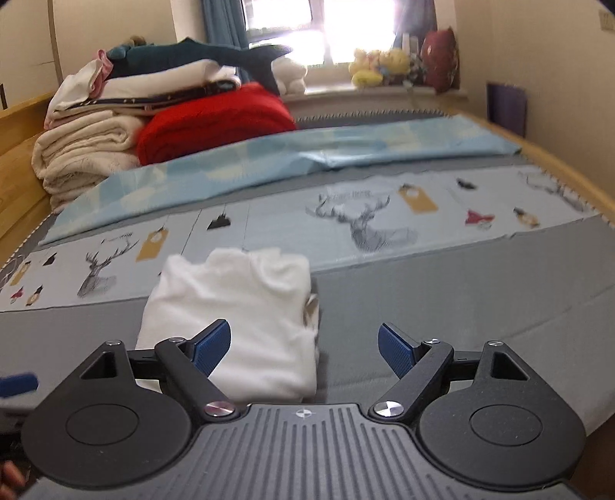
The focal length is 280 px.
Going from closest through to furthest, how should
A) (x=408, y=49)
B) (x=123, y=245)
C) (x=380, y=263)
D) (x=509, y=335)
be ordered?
(x=509, y=335)
(x=380, y=263)
(x=123, y=245)
(x=408, y=49)

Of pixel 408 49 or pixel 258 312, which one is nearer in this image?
pixel 258 312

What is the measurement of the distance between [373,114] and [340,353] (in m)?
1.302

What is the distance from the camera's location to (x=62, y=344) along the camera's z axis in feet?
1.275

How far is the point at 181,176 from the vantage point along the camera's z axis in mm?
864

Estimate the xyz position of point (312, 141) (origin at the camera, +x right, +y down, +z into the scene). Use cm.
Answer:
(3.0, -37.9, 88.8)

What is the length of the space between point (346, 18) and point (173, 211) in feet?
6.756

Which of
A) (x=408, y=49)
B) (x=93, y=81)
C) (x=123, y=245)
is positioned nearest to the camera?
(x=123, y=245)

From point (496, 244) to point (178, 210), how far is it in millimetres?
771

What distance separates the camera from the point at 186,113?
82.2 centimetres

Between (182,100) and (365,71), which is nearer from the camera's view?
(182,100)

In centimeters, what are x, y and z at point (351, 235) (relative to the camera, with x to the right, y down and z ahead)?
(8.9, -4.0, 52.8)

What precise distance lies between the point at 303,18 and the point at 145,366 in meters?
2.480

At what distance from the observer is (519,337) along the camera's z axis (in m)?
0.293

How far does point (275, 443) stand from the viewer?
0.157ft

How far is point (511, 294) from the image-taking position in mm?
352

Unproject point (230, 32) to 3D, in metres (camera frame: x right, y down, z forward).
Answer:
(-0.504, -1.562, 1.500)

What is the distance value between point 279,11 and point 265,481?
2547 mm

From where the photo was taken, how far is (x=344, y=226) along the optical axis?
1.828ft

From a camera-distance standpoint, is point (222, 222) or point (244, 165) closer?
point (222, 222)

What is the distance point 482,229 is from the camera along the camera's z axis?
1.591 feet

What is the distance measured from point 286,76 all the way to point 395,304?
1341 millimetres

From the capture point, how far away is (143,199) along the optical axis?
794 mm
